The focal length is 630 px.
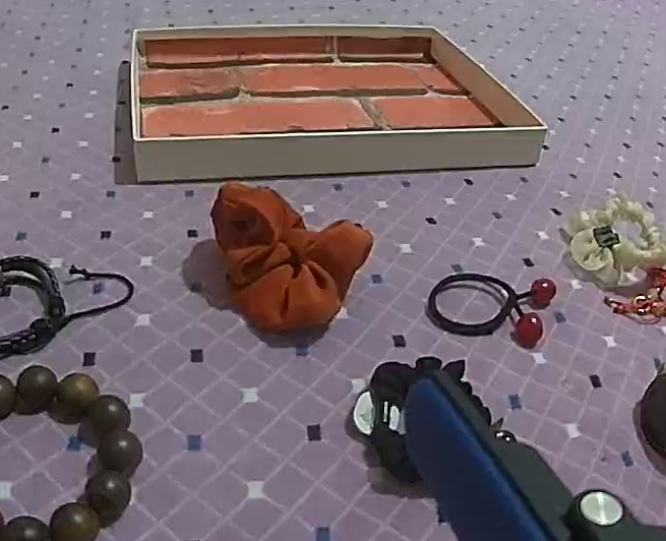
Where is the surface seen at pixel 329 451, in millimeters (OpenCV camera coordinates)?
(2, 81, 276)

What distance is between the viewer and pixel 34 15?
2.292ft

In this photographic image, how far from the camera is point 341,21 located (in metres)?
0.732

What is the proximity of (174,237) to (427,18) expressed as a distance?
1.829ft

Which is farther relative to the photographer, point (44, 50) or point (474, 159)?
point (44, 50)

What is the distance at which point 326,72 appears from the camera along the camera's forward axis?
0.610 metres

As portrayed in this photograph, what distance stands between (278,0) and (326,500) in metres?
0.690

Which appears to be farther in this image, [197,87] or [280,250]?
[197,87]

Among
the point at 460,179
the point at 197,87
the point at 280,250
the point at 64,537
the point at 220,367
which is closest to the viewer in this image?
the point at 64,537

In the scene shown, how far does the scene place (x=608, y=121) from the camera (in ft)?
1.988

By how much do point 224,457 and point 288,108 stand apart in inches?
13.81

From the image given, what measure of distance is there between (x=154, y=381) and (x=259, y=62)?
419 mm

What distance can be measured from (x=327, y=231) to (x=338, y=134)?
134 mm

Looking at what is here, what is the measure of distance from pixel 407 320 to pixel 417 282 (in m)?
0.034

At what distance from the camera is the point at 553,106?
2.021 ft

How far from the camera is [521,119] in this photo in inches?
20.76

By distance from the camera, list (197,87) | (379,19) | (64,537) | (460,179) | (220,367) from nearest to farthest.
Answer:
(64,537)
(220,367)
(460,179)
(197,87)
(379,19)

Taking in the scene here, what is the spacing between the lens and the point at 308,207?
16.61 inches

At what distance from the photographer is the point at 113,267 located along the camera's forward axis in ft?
1.132

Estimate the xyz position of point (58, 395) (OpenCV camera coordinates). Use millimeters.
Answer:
(-119, 58, 257)

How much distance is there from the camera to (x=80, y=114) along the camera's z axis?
0.492m

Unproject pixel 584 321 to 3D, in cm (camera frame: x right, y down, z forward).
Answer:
(15.5, 3.4, 36.1)

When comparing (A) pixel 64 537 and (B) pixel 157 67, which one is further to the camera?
(B) pixel 157 67
